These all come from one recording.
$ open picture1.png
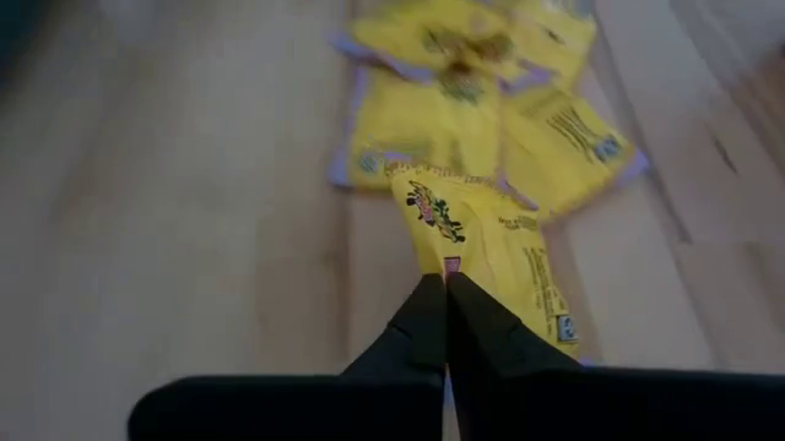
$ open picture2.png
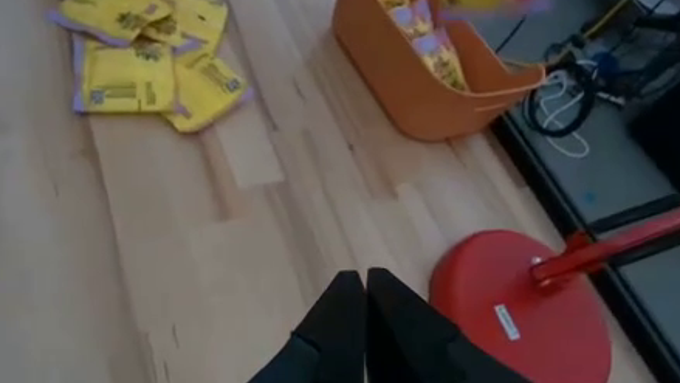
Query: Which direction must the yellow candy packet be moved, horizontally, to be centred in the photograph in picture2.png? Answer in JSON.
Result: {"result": "right"}
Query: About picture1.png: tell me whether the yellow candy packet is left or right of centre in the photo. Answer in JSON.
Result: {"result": "right"}
